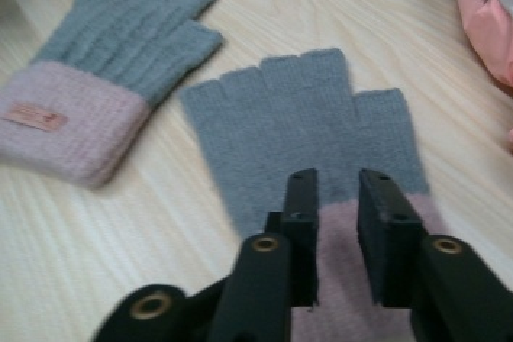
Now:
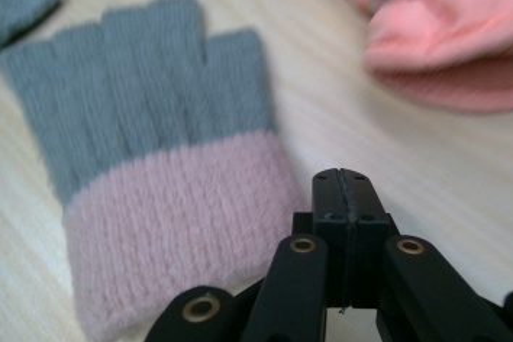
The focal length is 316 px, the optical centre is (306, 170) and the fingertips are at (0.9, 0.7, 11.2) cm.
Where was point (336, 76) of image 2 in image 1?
[473, 142]
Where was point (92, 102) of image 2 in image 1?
[266, 146]
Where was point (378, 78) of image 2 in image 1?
out of view
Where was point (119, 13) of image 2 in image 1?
[277, 61]
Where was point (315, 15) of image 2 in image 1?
[452, 79]
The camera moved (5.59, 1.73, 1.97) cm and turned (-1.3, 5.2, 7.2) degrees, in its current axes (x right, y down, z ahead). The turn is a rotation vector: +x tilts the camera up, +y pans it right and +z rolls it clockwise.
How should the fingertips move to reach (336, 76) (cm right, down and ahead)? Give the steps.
Same point in image 1: (473, 142)
Lens distortion: small
With the camera's turn undone = (473, 142) rotated by (1.3, -5.2, -7.2) degrees = (433, 118)
Parallax in x = 433 - 336 = 97 px
Pixels from centre = 433 - 306 = 127 px
Depth = (focal length * move right - pixels from centre * move ahead) / parallax = (316 * 5.59 - 127 * 1.97) / 97 = (1766.44 - 250.19) / 97 = 1516.25 / 97 = 15.6 cm
Right of the camera = (x - centre x) * depth / focal length = (336 - 306) * 15.6 / 316 = 1.5 cm
Down from the camera = (y - centre y) * depth / focal length = (76 - 170) * 15.6 / 316 = -4.6 cm
Offset = (right, down, depth) - fingertips = (1.5, -4.6, 15.6) - (0.9, 0.7, 11.2) = (0.6, -5.3, 4.4) cm
Would closing now pinch that exact spot? no
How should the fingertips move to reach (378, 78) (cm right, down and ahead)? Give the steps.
Same point in image 1: out of view, so can't triangulate
Estimated depth ~ 15.2 cm
Right of the camera = (x - centre x) * depth / focal length = (378 - 306) * 15.2 / 316 = 3.5 cm
Down from the camera = (y - centre y) * depth / focal length = (78 - 170) * 15.2 / 316 = -4.4 cm
Offset = (right, down, depth) - fingertips = (3.5, -4.4, 15.2) - (0.9, 0.7, 11.2) = (2.6, -5.1, 4.0) cm
Would closing now pinch that exact spot? no
